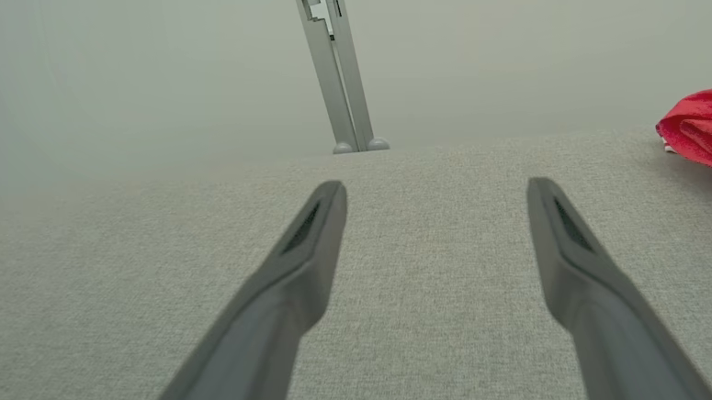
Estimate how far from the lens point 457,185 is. About 38.5 centimeters.
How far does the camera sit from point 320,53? About 78.0 centimeters.
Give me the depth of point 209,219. About 43.2 centimeters.
